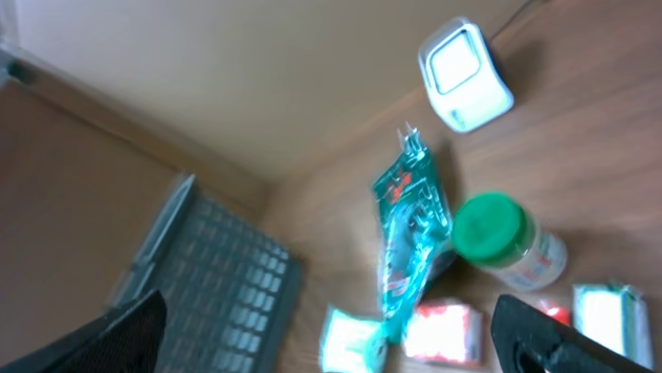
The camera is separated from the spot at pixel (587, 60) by 40.0 cm.
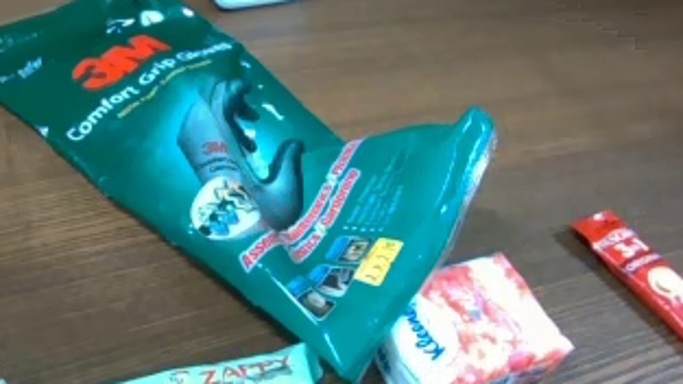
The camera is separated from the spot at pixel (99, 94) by 35.8 cm.
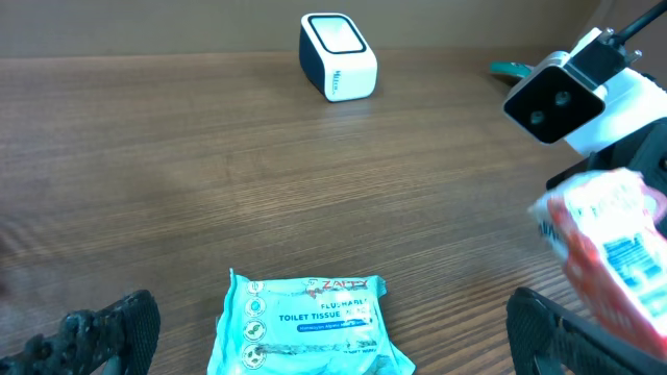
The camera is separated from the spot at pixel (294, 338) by 21.4 cm.
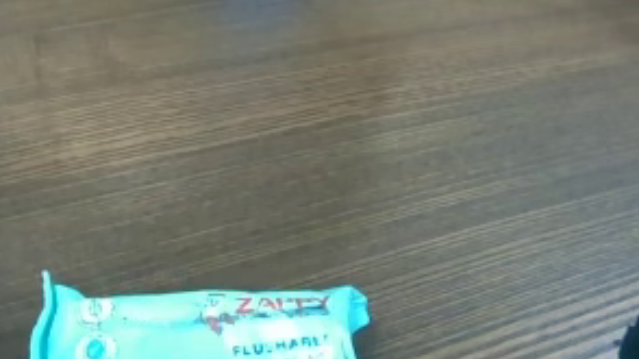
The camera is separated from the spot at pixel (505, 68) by 42.2 cm.
